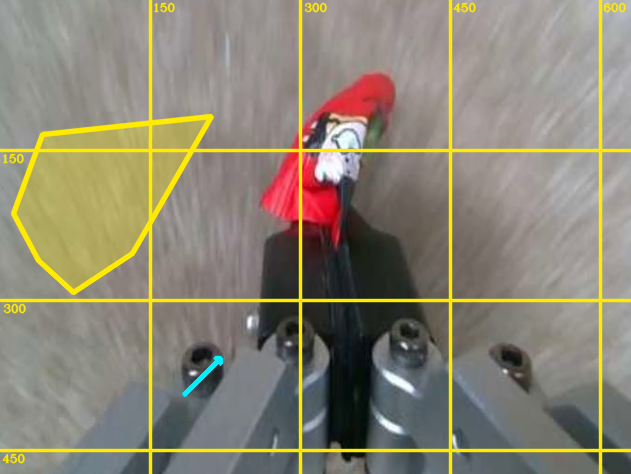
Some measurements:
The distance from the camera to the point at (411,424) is 9.3 centimetres.
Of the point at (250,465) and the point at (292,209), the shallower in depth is the point at (250,465).
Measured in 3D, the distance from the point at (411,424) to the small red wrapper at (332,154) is 5.2 centimetres.
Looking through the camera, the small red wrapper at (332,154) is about 11.7 centimetres away.
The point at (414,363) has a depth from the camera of 9.3 centimetres.
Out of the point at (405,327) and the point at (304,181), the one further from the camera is the point at (304,181).
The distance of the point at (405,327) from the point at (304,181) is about 4.1 centimetres.
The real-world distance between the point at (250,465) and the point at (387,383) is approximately 3.2 centimetres.
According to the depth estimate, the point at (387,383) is 9.2 centimetres from the camera.
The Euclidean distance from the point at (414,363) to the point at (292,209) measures 4.6 centimetres.
